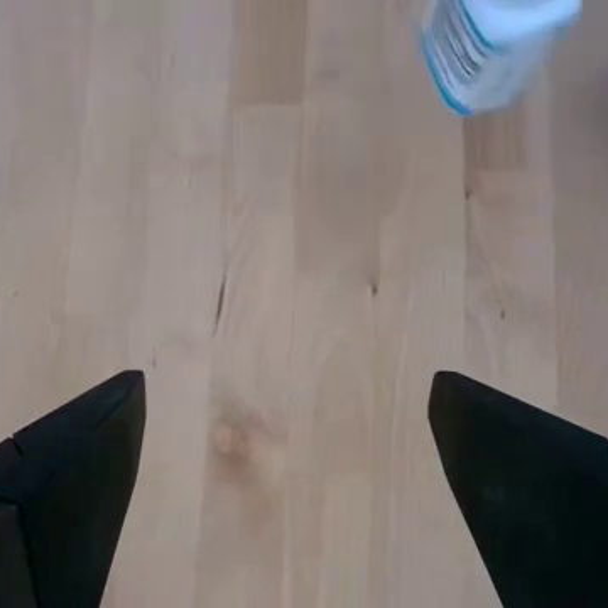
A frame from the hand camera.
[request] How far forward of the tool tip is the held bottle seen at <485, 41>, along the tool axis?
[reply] 5.3 inches.
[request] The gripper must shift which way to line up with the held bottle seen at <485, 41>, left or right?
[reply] Right.
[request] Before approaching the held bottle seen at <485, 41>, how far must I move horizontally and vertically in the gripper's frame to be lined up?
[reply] Right: 3.3 inches; up: 3.2 inches.
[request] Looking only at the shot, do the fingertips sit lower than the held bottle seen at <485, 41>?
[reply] Yes.
